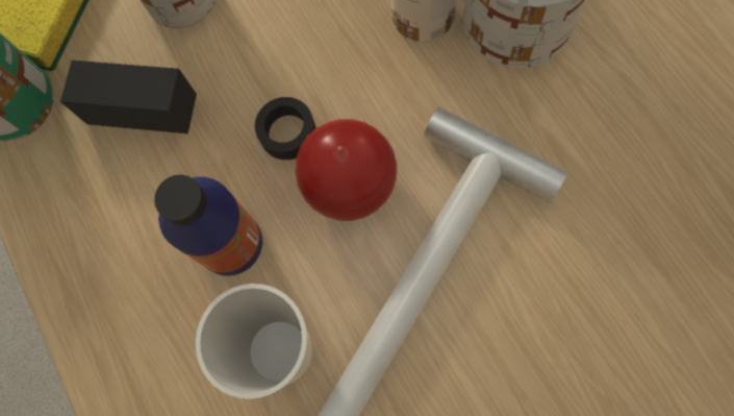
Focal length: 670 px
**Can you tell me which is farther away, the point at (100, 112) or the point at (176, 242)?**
The point at (100, 112).

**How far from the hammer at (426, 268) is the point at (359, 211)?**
Roughly 0.064 metres.

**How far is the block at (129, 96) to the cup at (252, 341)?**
Roughly 0.216 metres.

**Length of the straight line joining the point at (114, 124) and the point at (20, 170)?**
Roughly 0.091 metres.

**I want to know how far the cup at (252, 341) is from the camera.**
Roughly 0.503 metres.

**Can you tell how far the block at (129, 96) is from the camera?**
Roughly 0.523 metres.

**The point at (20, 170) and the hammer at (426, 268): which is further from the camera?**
The point at (20, 170).

